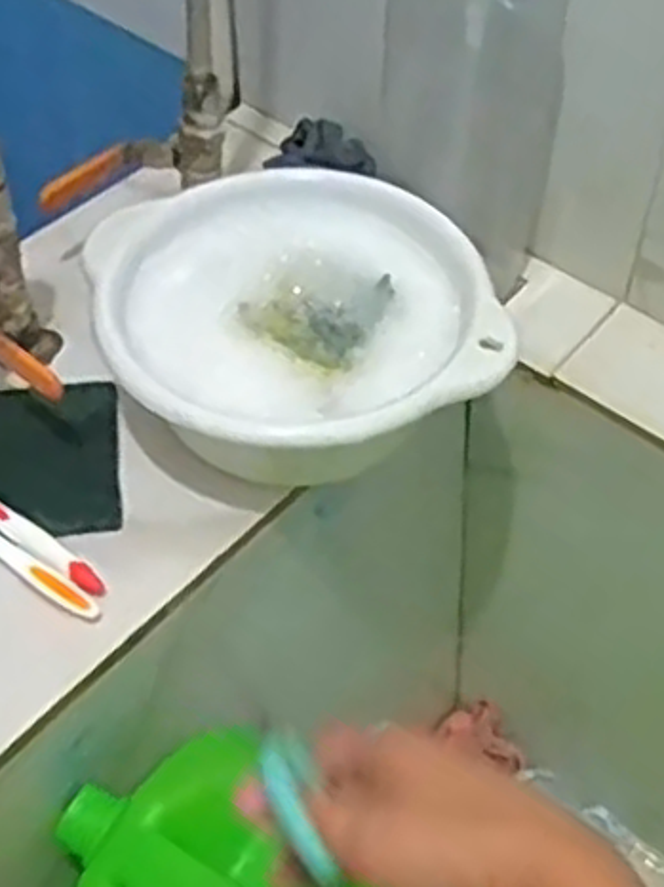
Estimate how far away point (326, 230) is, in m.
0.596
